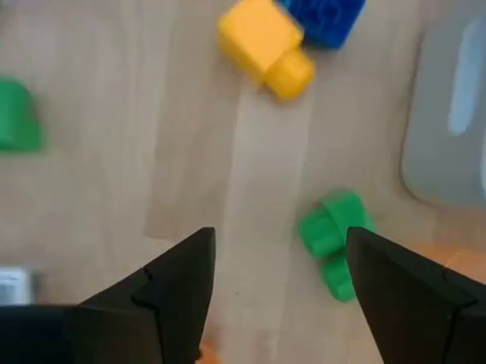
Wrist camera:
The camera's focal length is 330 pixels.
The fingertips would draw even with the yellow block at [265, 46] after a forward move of 93 millimetres.
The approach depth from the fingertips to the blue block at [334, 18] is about 111 millimetres.
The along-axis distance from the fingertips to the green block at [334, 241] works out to 66 millimetres.
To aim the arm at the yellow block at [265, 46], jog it 2 millimetres left and 64 millimetres up.
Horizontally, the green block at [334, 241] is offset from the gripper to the right.
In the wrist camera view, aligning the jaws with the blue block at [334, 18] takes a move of 38 millimetres right and 79 millimetres up.
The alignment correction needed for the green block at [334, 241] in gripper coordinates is 38 millimetres right and 39 millimetres down.
